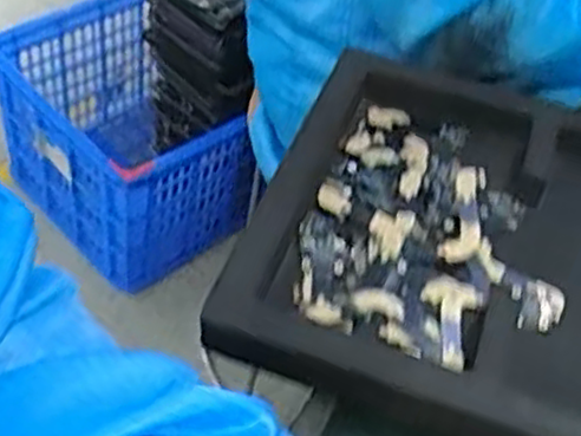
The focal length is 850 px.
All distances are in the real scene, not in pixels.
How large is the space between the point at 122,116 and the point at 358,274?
1.112 meters

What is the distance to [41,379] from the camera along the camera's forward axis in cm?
31.3

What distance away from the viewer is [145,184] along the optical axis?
3.759ft

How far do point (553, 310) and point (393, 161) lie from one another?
12.2 cm

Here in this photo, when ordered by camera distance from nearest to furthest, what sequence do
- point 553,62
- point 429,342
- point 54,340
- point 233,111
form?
point 54,340 < point 429,342 < point 553,62 < point 233,111

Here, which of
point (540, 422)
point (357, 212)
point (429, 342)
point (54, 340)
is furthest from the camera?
point (357, 212)

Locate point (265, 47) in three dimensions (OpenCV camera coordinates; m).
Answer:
(-0.024, -0.159, 0.786)

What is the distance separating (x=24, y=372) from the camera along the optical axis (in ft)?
1.030

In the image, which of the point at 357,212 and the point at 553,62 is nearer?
the point at 357,212

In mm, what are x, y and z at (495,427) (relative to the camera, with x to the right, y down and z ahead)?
(86, 87, 361)

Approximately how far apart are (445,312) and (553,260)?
0.235 feet

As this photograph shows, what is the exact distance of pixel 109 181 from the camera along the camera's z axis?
1131mm

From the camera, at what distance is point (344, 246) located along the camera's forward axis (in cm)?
43.5

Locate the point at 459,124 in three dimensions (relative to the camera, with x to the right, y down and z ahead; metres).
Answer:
(0.101, -0.056, 0.503)

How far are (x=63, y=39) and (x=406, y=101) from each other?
36.25 inches

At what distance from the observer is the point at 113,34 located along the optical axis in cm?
136.0

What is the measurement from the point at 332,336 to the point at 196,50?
83.5 centimetres

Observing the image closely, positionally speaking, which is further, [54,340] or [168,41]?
[168,41]

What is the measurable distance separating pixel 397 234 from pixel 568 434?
0.425ft

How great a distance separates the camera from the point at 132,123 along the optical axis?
1.466 meters

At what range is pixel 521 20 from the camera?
0.498 m

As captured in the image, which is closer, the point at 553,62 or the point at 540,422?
the point at 540,422

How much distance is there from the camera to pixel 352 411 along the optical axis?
1.301 ft
